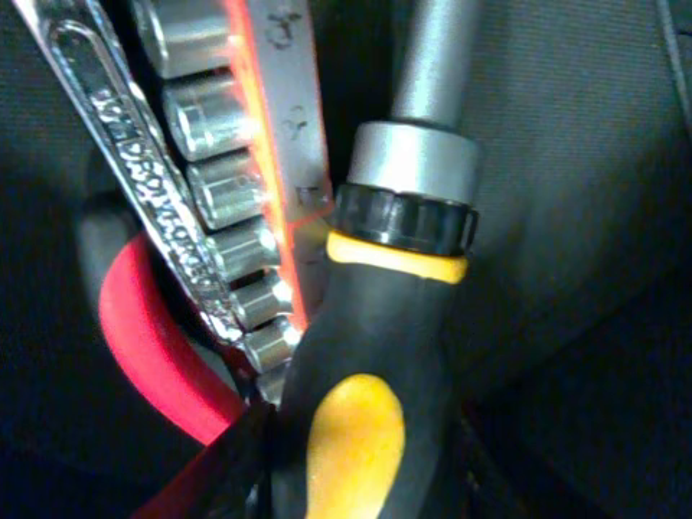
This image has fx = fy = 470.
| farther target (point column 124, row 400, point column 499, row 67) | Point column 124, row 400 |
| measured depth of point column 672, row 137 | 0.113 metres |
| est. distance point column 499, row 67 to point column 480, row 267 | 0.050 metres |
| Euclidean distance point column 166, row 326 to point column 672, row 137 | 0.127 metres |
| relative depth point column 480, row 267 wrt point column 166, row 326 | 0.028 metres |
| depth reading for point column 25, row 167 | 0.084 metres |
